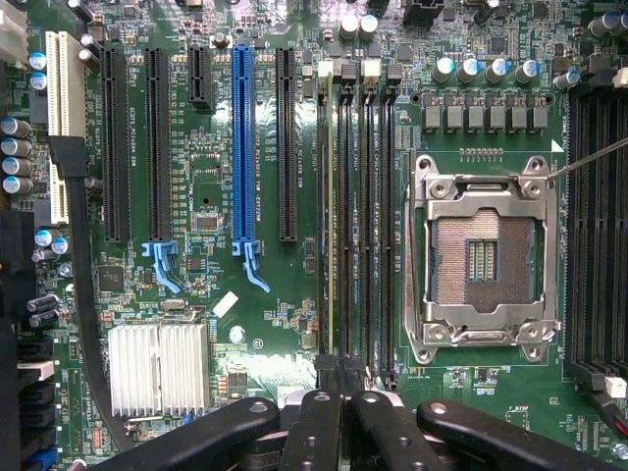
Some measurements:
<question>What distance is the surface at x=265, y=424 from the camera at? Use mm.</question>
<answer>around 94 mm</answer>
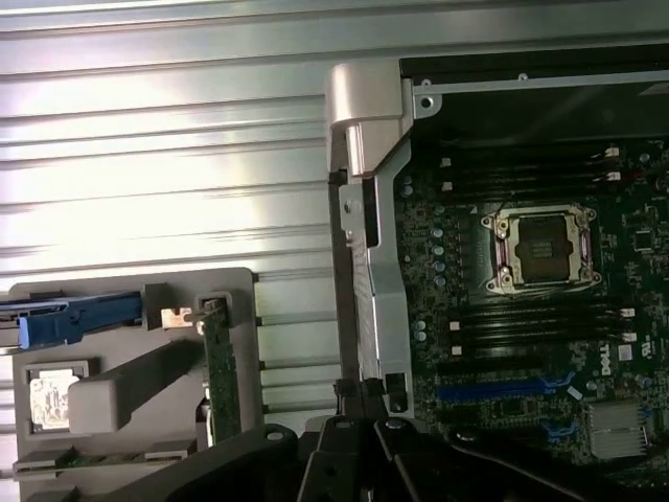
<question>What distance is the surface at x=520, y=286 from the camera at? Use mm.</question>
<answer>around 352 mm</answer>
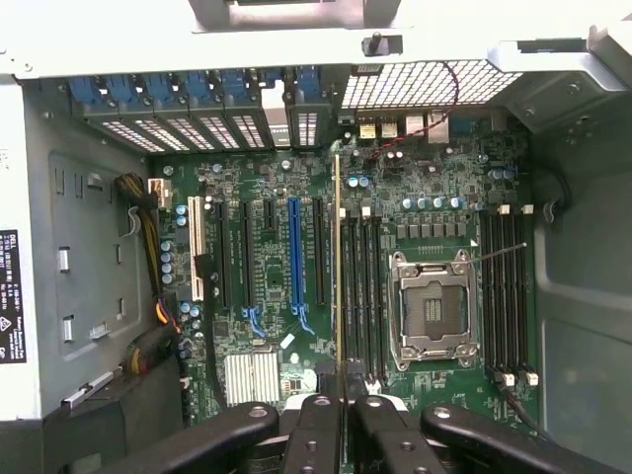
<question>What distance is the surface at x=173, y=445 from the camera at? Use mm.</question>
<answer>around 85 mm</answer>
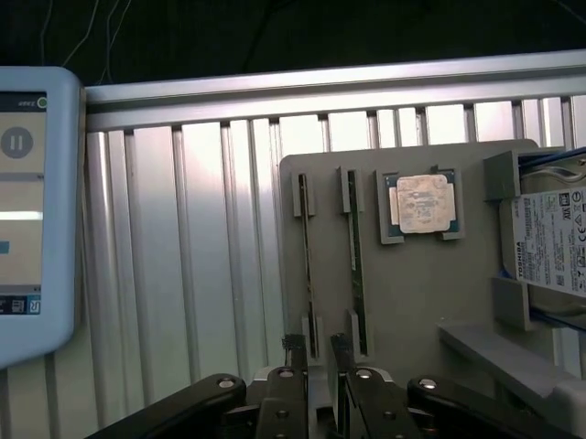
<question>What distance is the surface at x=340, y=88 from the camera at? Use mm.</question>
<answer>around 295 mm</answer>
